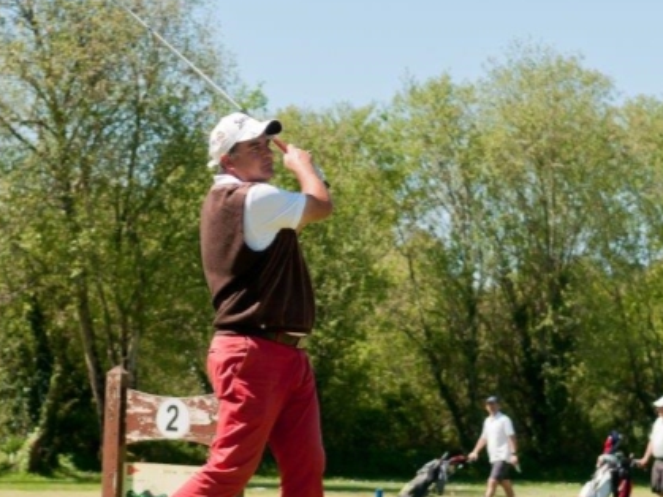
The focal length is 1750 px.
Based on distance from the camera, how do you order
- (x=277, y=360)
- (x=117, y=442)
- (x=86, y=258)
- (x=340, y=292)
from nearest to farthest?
(x=277, y=360)
(x=117, y=442)
(x=86, y=258)
(x=340, y=292)

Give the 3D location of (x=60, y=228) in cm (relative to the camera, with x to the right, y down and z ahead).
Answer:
(-670, -49, 4336)

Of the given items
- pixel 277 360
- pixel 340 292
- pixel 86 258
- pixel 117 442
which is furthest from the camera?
pixel 340 292

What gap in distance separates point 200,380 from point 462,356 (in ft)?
38.6

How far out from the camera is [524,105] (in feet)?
192

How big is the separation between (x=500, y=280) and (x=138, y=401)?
158ft

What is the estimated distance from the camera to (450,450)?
61.1 meters

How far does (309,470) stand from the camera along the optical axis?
946 centimetres

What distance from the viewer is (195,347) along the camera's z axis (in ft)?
158

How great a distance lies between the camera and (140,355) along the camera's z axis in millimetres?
48490

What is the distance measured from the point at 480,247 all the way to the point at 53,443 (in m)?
17.3

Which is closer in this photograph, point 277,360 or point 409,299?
point 277,360

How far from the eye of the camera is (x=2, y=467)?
1931 inches

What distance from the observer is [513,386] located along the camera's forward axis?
61.0 metres

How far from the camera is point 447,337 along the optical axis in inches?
2444

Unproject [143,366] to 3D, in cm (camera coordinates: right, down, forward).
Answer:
(-534, 334, 4961)

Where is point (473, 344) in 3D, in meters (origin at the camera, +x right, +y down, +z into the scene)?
(4.97, 3.34, 61.04)

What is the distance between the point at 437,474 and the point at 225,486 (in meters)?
19.7

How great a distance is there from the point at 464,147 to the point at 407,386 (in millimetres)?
8954

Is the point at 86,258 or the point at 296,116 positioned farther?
the point at 296,116

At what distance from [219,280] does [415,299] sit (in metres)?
52.8

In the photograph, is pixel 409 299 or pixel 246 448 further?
pixel 409 299

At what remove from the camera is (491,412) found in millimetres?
28290
